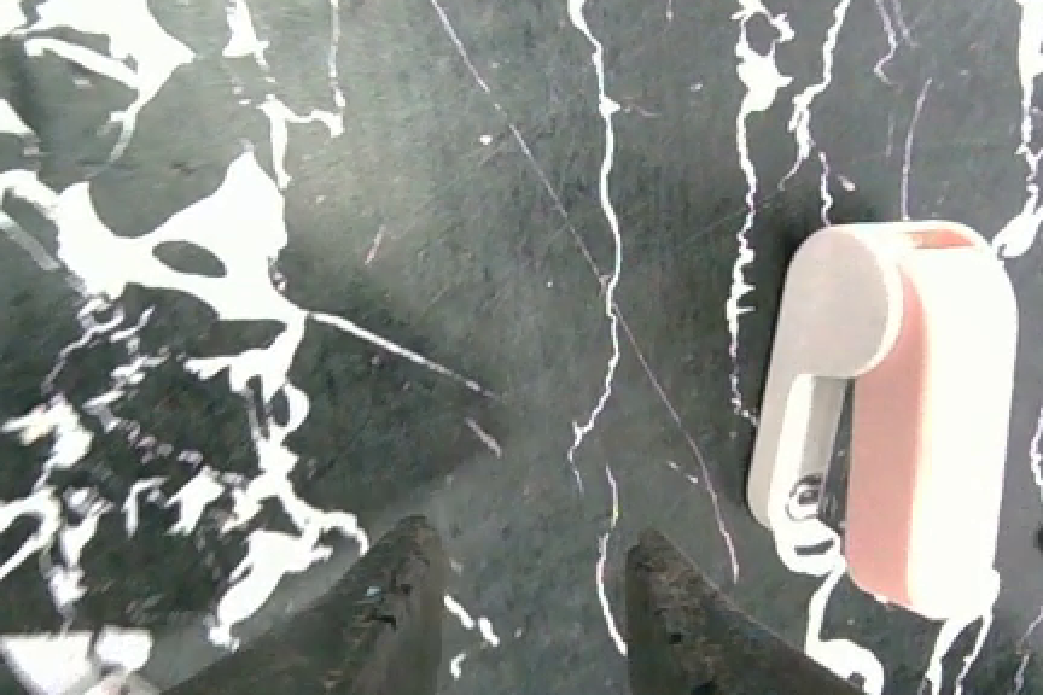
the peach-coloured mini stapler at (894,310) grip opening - 41 mm
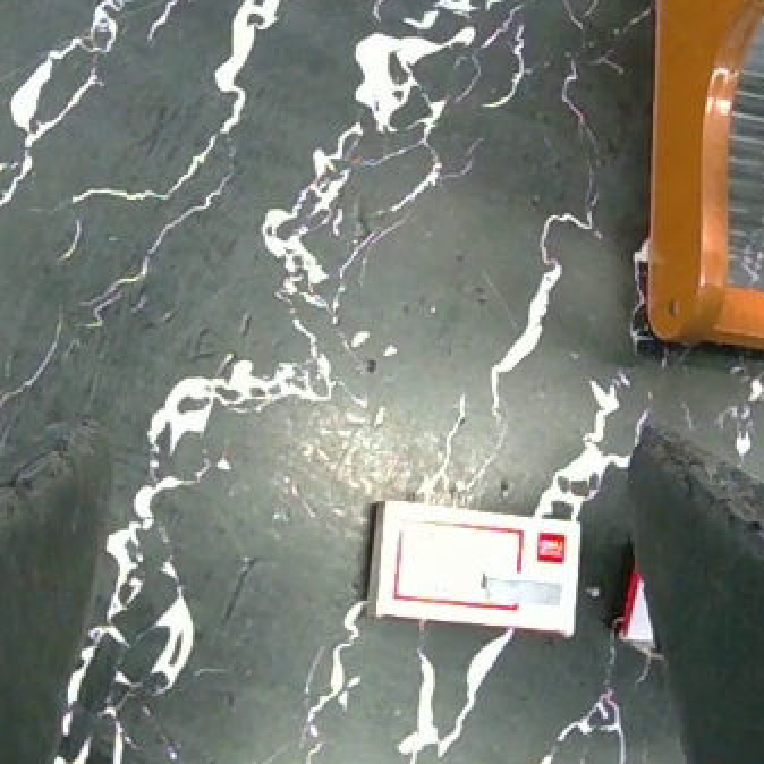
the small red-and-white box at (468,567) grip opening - 35 mm
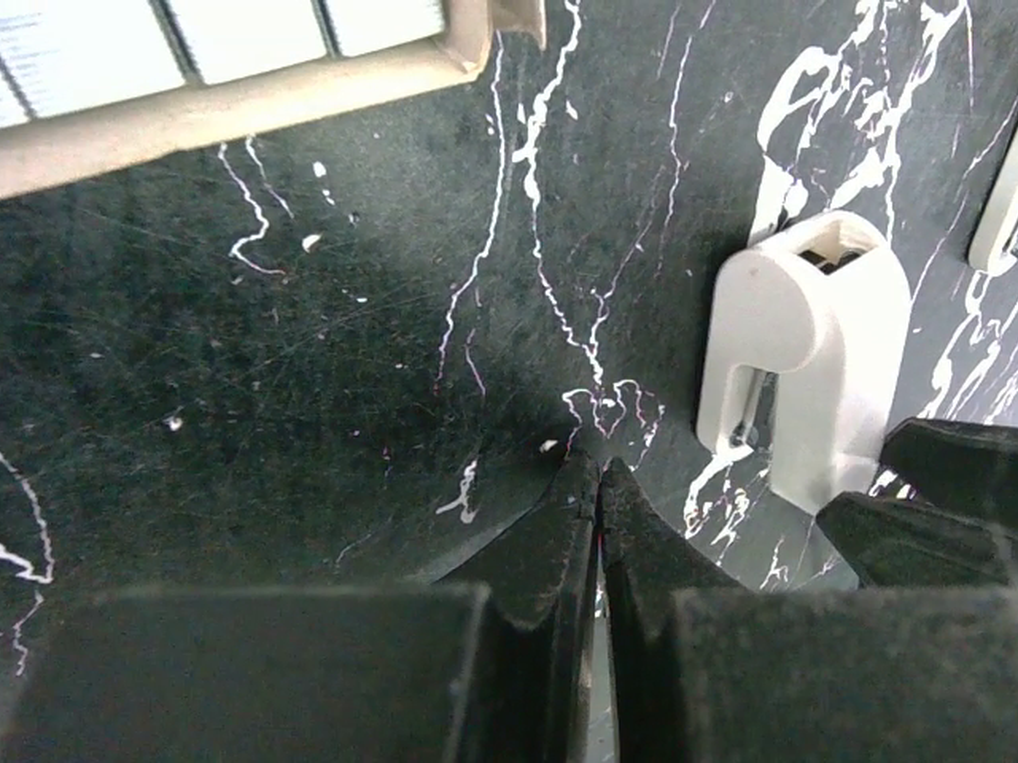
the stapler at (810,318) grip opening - 39 mm
